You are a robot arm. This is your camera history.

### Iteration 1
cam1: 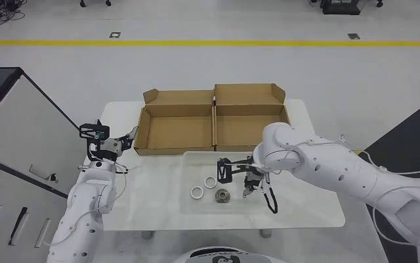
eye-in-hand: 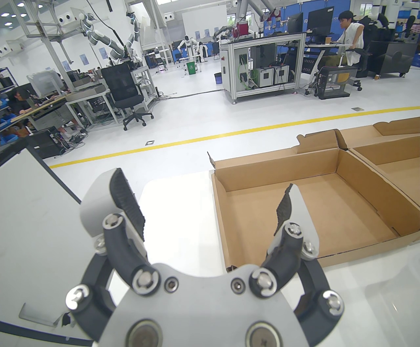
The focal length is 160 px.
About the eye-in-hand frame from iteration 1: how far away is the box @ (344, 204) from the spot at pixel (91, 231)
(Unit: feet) 1.4 feet

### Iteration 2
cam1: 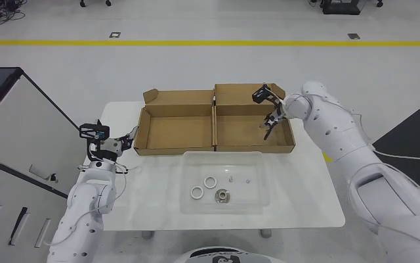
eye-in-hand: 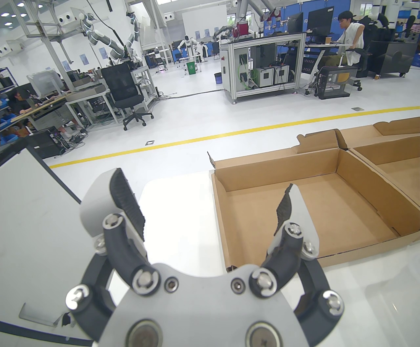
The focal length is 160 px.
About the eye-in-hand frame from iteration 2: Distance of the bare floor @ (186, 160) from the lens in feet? 6.1 feet
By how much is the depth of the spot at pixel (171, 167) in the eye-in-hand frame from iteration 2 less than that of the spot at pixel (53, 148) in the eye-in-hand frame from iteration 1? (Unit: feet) 2.8 feet
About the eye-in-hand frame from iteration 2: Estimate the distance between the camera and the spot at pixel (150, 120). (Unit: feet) 10.0 feet
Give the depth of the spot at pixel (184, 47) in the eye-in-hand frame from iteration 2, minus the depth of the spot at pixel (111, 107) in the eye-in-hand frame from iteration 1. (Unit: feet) 8.5 feet
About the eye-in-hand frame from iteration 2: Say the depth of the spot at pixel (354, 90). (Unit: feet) 8.6 feet
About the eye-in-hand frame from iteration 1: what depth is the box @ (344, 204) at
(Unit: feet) 1.0 feet
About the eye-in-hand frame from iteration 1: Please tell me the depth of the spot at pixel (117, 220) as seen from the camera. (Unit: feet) 0.3 feet
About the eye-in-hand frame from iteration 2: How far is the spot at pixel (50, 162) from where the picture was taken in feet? 8.3 feet
